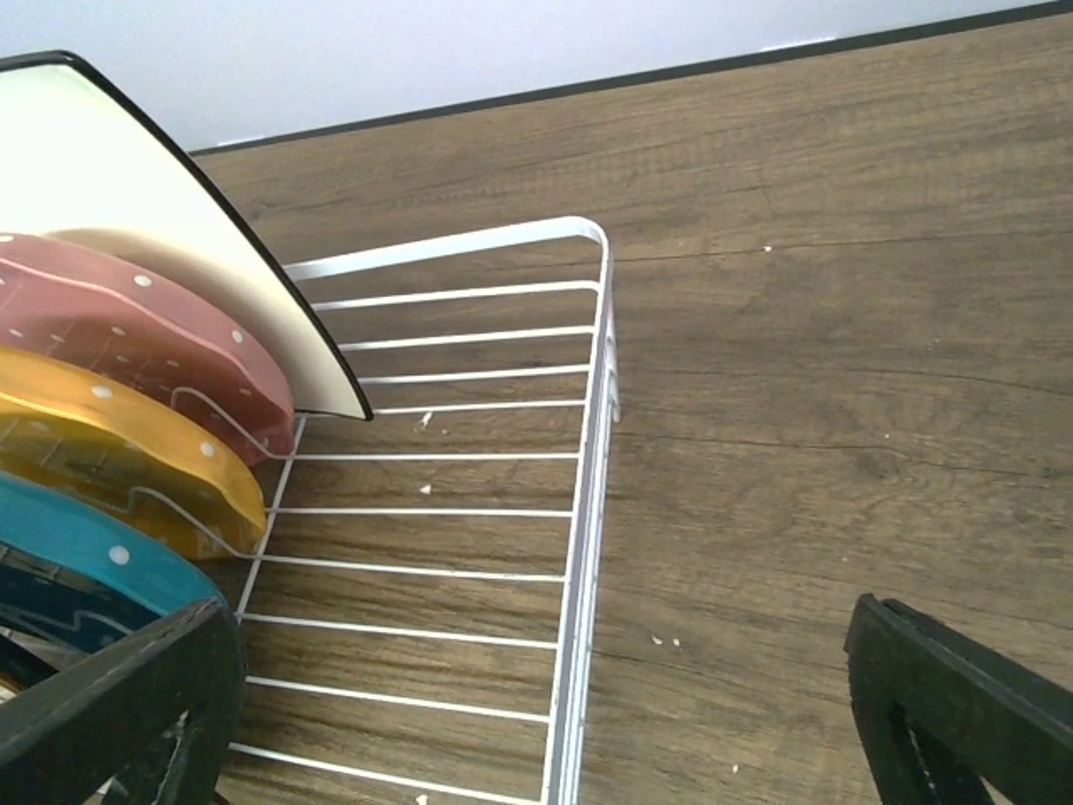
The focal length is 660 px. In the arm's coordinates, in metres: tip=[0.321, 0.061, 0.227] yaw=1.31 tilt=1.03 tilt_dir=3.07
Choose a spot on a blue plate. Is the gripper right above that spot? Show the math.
Blue plate: at (84, 579)
Going straight down, the gripper lands at: (699, 752)
Gap right in the image ≈ -0.217 m
Gap up in the image ≈ 0.053 m
Image right, in the arm's axes = (cos(yaw), sin(yaw)) = (cos(1.31), sin(1.31)) = (0.258, 0.966)
Image up, in the arm's axes = (-sin(yaw), cos(yaw)) = (-0.966, 0.258)
Move = gap right × image right + gap up × image up = -0.217 × (0.258, 0.966) + 0.053 × (-0.966, 0.258) = (-0.107, -0.196) m
New position = tip + move = (0.321, 0.061) + (-0.107, -0.196) = (0.214, -0.135) m
Length of the move = √((-0.107)² + (-0.196)²) = 0.223 m
Lined up (within 0.02 m)? 0.223 ≥ 0.02, so no
